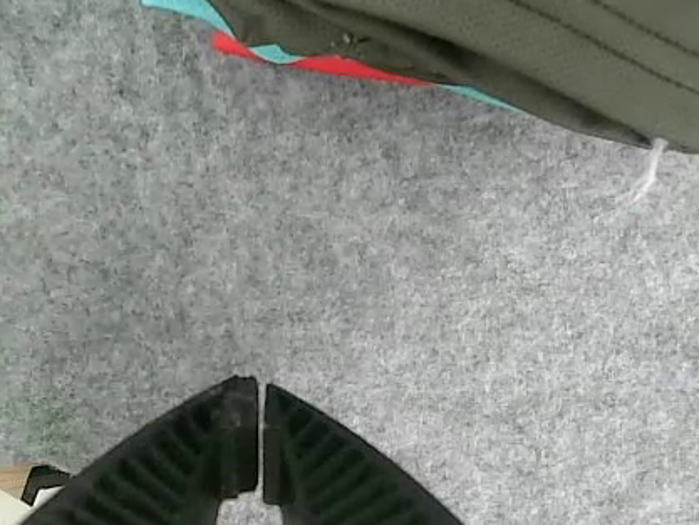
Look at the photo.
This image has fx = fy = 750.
Say the depth of the point at (280, 411). Answer in a sentence. Answer: From the lens, the point at (280, 411) is about 5.1 inches away.
Tell me how far it is between the point at (124, 483) and the point at (565, 83). Answer in a sentence. Answer: The point at (124, 483) and the point at (565, 83) sit about 4.2 inches from each other.
How far away from the viewer does the point at (394, 502) sit? Answer in a sentence. Answer: The photo places the point at (394, 502) at a depth of 4.0 inches.
In this picture, how far from the camera is the point at (565, 83)? Answer in a sentence. Answer: The distance from the camera to the point at (565, 83) is 5.9 inches.
Okay, how far behind the point at (124, 483) does the point at (61, 415) sit? Answer in a sentence. Answer: Subtracting the depth of the point at (124, 483) from that of the point at (61, 415) gives 4.7 inches.
Find the distance between the point at (294, 341) and the camera. Answer in a sentence. Answer: From the viewpoint of this photo, the point at (294, 341) is 9.0 inches away.
Can you estimate how far the point at (294, 341) is from the point at (61, 415)? Answer in a sentence. Answer: The distance of the point at (61, 415) from the point at (294, 341) is about 2.9 inches.
